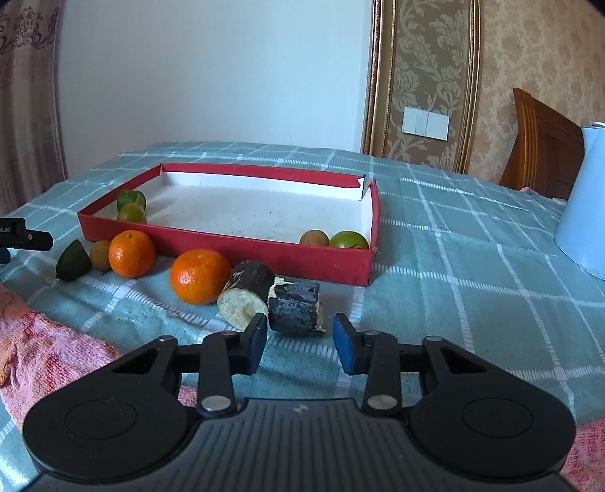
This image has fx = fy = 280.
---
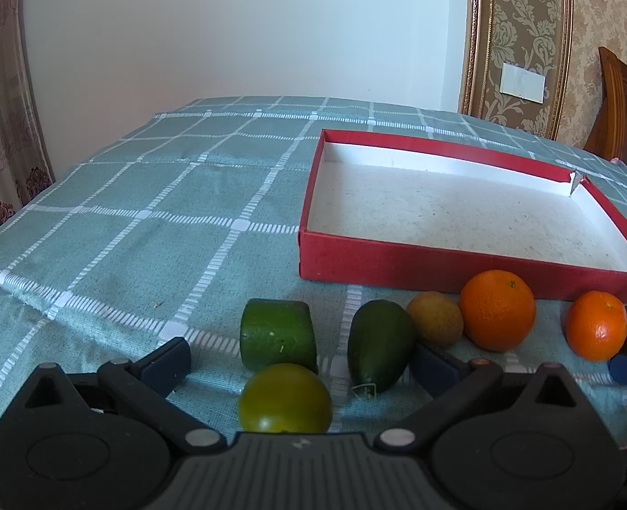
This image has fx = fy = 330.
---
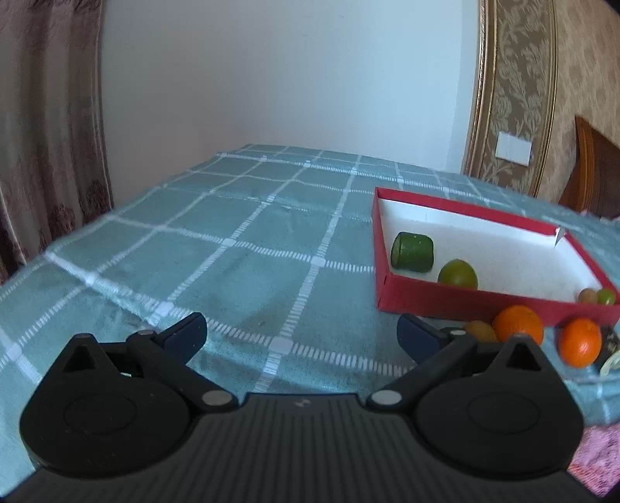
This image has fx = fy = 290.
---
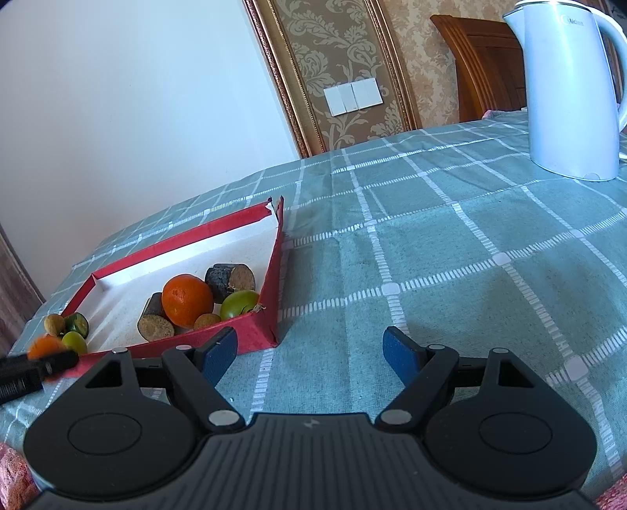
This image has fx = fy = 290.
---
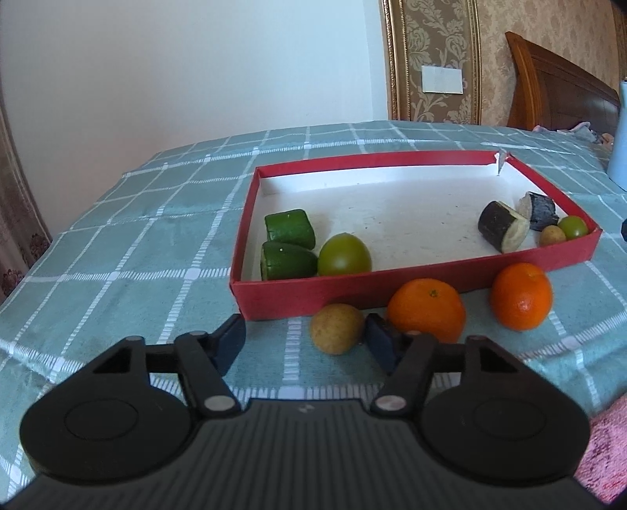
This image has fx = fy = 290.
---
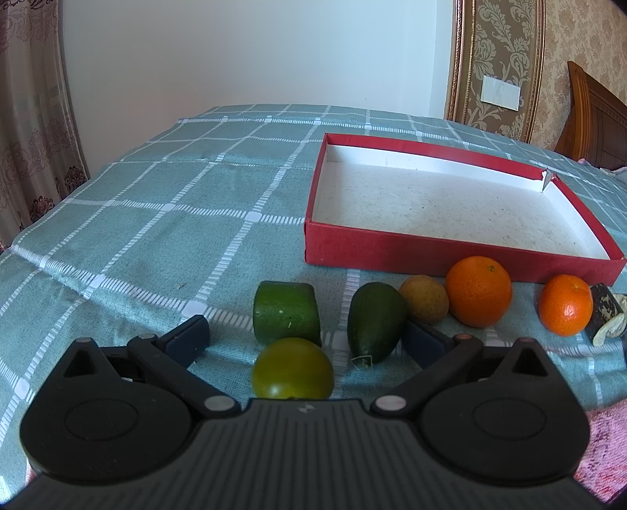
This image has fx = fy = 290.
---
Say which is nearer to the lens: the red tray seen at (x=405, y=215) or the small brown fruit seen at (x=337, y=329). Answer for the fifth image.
The small brown fruit
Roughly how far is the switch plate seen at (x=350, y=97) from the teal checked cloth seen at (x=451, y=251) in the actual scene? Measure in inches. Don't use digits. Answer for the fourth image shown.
Twenty-nine inches
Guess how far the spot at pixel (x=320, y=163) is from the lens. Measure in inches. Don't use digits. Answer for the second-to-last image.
Twelve inches
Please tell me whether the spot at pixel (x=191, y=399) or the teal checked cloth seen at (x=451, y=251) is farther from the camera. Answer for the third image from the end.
The teal checked cloth seen at (x=451, y=251)
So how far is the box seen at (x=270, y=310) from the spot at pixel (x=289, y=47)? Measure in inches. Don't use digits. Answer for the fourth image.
Thirty-one inches
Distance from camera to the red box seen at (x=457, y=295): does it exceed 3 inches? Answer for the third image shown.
Yes
